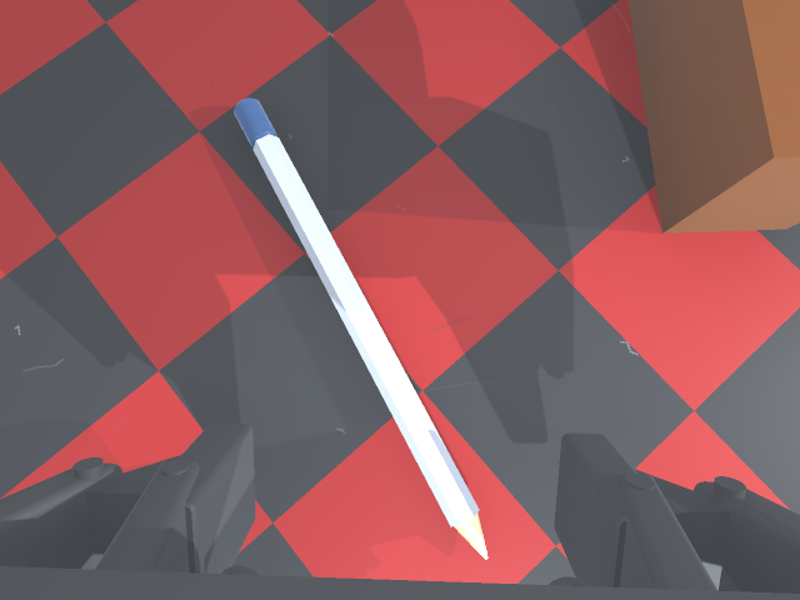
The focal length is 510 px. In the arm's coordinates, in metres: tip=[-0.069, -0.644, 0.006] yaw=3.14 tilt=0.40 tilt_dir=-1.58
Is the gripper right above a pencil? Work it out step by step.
Pencil: at (363, 326)
Going straight down, the gripper lands at: (405, 468)
Offset right in the picture ≈ -0.011 m
Offset up in the picture ≈ 0.034 m
Picture right, in the arm's axes = (cos(yaw), sin(yaw)) = (cos(3.14), sin(3.14)) = (-1.000, 0.002)
Picture up, in the arm's axes = (-sin(yaw), cos(yaw)) = (-0.002, -1.000)
Move = offset right · picture right + offset up · picture up = -0.011 · (-1.000, 0.002) + 0.034 · (-0.002, -1.000) = (0.011, -0.034) m
New position = tip + move = (-0.069, -0.644) + (0.011, -0.034) = (-0.058, -0.678) m
Length of the move = √(0.011² + (-0.034)²) = 0.036 m
Lined up (within 0.02 m)? 0.036 ≥ 0.02, so no
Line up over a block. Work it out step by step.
Block: at (721, 110)
Going straight down, the gripper lands at: (405, 468)
Offset right in the picture ≈ 0.068 m
Offset up in the picture ≈ 0.081 m
Picture right, in the arm's axes = (cos(yaw), sin(yaw)) = (cos(3.14), sin(3.14)) = (-1.000, 0.002)
Picture up, in the arm's axes = (-sin(yaw), cos(yaw)) = (-0.002, -1.000)
Move = offset right · picture right + offset up · picture up = 0.068 · (-1.000, 0.002) + 0.081 · (-0.002, -1.000) = (-0.068, -0.081) m
New position = tip + move = (-0.069, -0.644) + (-0.068, -0.081) = (-0.137, -0.725) m
Length of the move = √((-0.068)² + (-0.081)²) = 0.106 m
Lined up already (within 0.02 m)? 0.106 ≥ 0.02, so no
